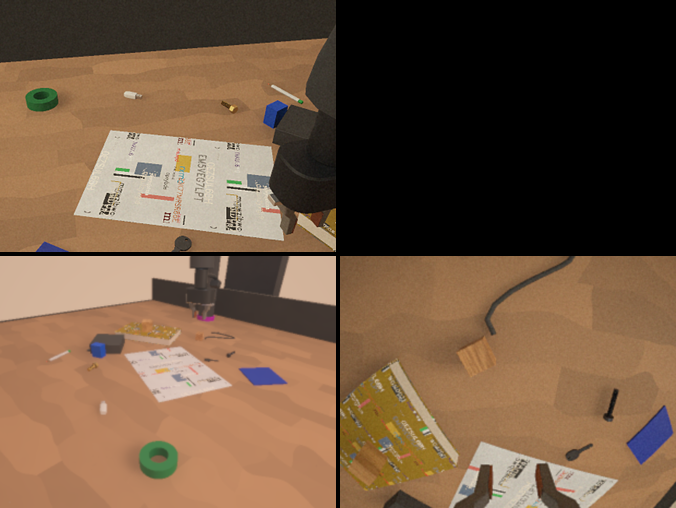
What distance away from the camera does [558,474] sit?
0.868 ft

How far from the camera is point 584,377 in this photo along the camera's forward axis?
0.208m

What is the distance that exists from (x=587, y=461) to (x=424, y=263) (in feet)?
1.142

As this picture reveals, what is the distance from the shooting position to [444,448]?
20.6 cm

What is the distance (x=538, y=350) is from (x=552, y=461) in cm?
16.7

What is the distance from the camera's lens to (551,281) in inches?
6.63

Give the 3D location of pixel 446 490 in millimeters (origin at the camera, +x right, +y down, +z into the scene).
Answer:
(-108, 184, 263)

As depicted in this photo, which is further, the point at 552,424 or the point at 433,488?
the point at 433,488

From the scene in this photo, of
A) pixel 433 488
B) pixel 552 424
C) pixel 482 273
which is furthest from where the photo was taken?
pixel 433 488

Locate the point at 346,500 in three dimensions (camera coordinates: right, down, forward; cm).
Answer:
(-44.6, 29.4, 27.9)

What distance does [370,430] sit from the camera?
184mm

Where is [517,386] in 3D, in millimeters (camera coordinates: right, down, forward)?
(10, 5, 206)

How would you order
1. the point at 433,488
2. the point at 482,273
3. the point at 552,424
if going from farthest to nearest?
the point at 433,488
the point at 552,424
the point at 482,273

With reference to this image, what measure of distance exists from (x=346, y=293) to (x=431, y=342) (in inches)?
5.49

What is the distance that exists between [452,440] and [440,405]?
2.16 inches

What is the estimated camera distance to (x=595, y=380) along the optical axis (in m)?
0.210

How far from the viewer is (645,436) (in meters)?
0.249

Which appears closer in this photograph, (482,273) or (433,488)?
(482,273)

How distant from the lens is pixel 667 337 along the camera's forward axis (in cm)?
19.2

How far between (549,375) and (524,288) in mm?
99

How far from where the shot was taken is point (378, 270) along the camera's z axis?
0.475 feet

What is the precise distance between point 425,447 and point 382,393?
0.085m
